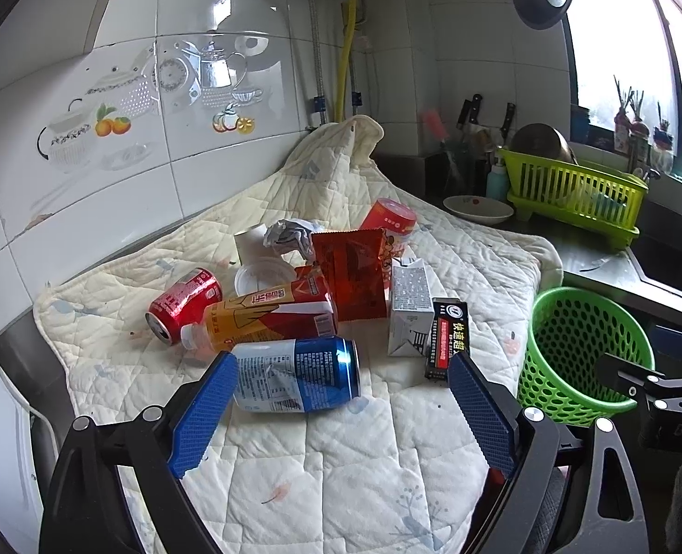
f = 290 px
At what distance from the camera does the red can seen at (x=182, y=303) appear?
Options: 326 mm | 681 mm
326 mm
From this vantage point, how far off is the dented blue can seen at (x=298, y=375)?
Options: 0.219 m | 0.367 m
0.219 m
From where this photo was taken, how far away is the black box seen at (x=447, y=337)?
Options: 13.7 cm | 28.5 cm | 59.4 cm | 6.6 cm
28.5 cm
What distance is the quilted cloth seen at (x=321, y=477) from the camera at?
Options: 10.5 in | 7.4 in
7.4 in
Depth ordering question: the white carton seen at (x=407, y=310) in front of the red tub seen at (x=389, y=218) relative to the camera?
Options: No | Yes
Yes
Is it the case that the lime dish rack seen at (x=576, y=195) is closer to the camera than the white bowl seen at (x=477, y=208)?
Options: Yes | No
Yes
